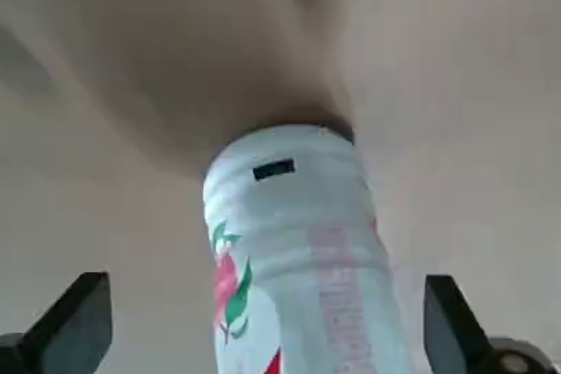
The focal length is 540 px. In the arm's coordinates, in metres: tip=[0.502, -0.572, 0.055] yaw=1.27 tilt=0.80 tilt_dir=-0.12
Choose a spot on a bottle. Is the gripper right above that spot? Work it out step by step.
Bottle: at (305, 293)
Going straight down, the gripper lands at: (249, 144)
Gap right in the image: about 0.010 m
Gap up in the image: about -0.004 m
Image right, in the arm's axes = (cos(yaw), sin(yaw)) = (cos(1.27), sin(1.27)) = (0.296, 0.955)
Image up, in the arm's axes = (-sin(yaw), cos(yaw)) = (-0.955, 0.296)
Move = gap right * image right + gap up * image up = 0.010 * (0.296, 0.955) + (-0.004) * (-0.955, 0.296) = (0.007, 0.008) m
New position = tip + move = (0.502, -0.572) + (0.007, 0.008) = (0.509, -0.564) m
Length of the move = sqrt(0.007^2 + 0.008^2) = 0.011 m
Lined up (within 0.02 m)? 0.011 < 0.02, so yes
